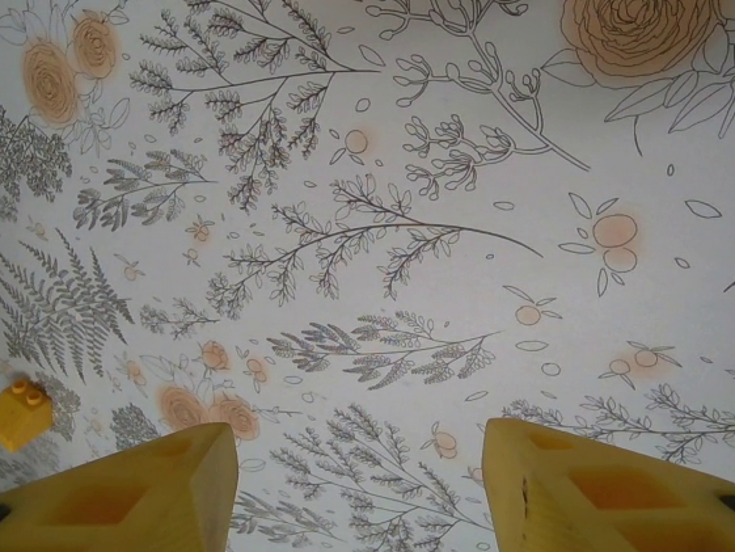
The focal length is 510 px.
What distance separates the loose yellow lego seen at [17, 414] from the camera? Roughly 35.8 centimetres.
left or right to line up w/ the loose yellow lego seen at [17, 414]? Left.
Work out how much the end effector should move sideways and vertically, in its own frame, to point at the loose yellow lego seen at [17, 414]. 23.7 centimetres left, 18.6 centimetres down.
